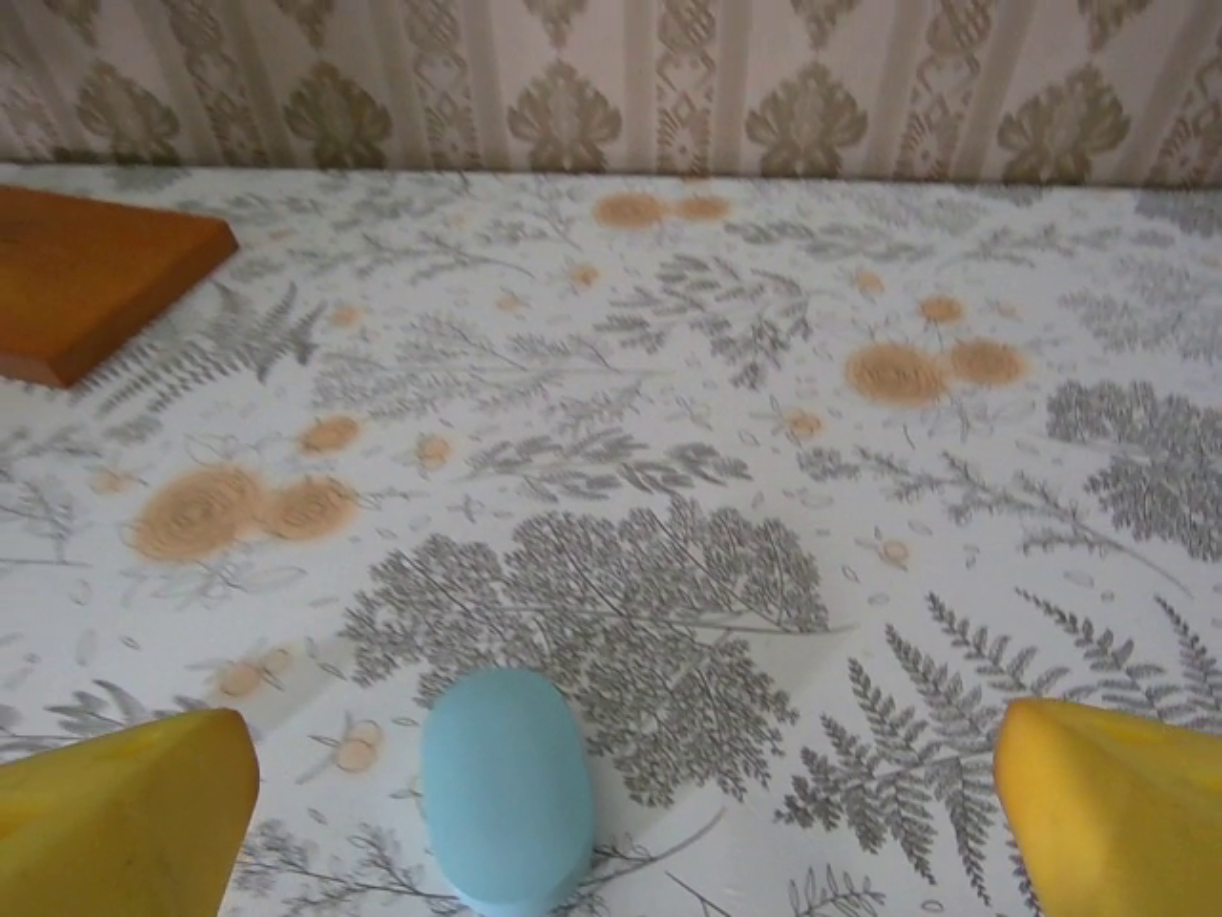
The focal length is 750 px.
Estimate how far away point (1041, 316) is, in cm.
34.2
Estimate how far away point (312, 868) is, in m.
0.192
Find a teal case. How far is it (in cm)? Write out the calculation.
Location: (503, 749)
Opposite edges: (423, 803), (590, 784)
Size in the image = sqrt((590 - 423)^2 + (803 - 784)^2) = 168 px
Physical size ≈ 4.1 cm
Depth = focal length * physical size / size in the image = 750 * 4.1 / 168 = 18.3 cm
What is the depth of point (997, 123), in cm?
41.7
